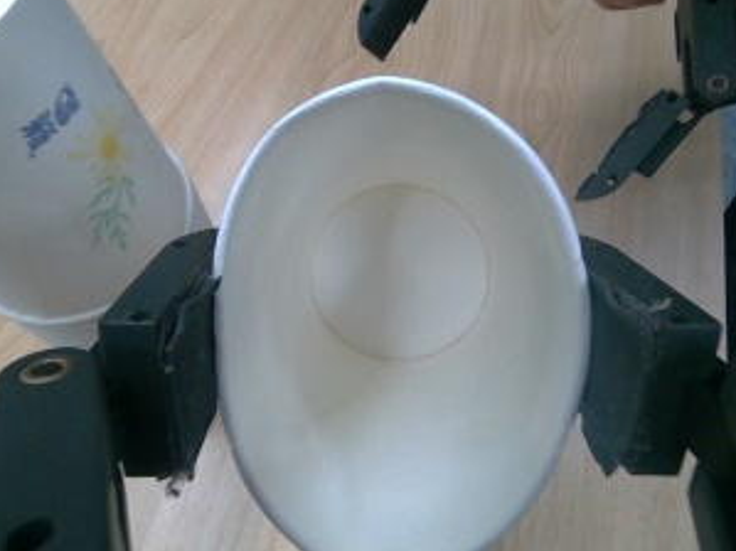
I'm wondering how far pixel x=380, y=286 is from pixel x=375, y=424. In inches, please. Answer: ~1.3 in
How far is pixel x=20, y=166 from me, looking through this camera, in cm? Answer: ~10.4 cm
